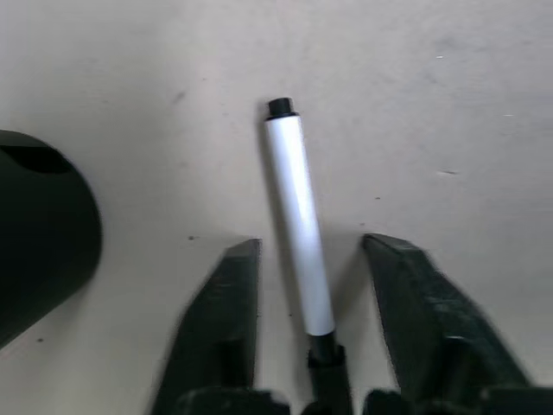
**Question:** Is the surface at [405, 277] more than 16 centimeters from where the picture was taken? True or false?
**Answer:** false

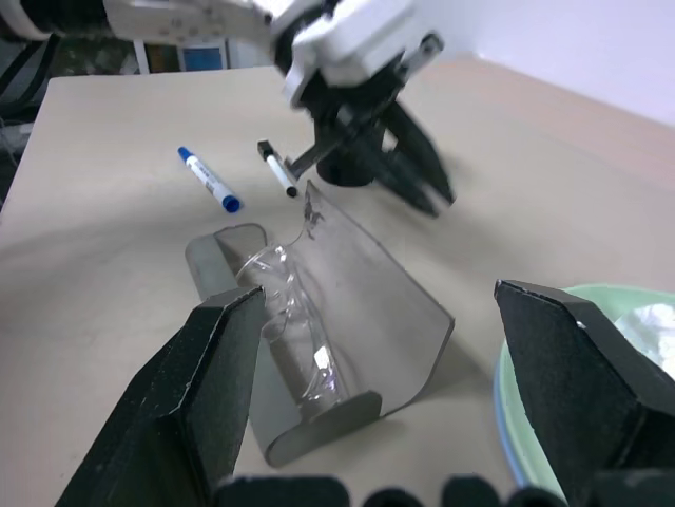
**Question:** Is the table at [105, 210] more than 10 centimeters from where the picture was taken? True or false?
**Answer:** true

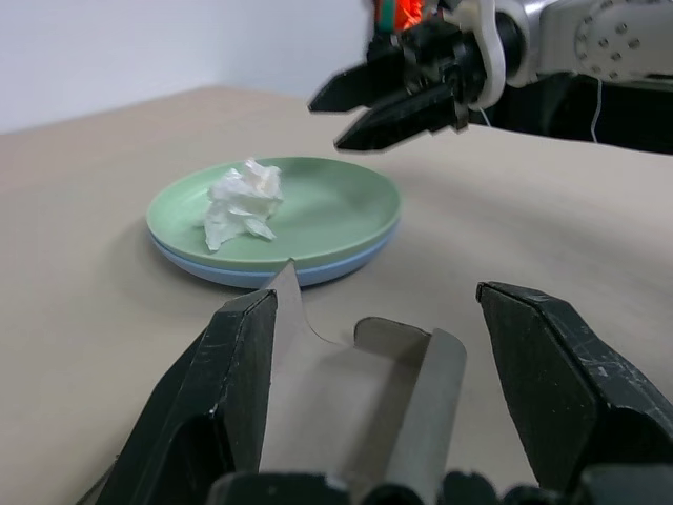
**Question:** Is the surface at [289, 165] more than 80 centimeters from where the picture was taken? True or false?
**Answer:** false

